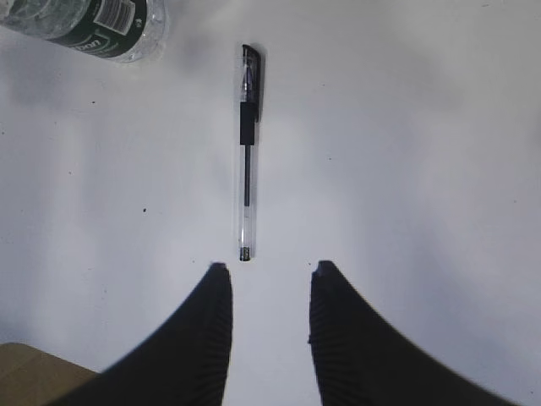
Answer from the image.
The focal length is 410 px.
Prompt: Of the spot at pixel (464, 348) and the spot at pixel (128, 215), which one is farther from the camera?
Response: the spot at pixel (128, 215)

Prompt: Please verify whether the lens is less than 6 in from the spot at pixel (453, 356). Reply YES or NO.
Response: NO

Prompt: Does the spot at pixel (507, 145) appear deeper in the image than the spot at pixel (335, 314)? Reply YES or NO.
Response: YES

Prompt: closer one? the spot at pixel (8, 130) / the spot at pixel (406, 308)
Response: the spot at pixel (406, 308)

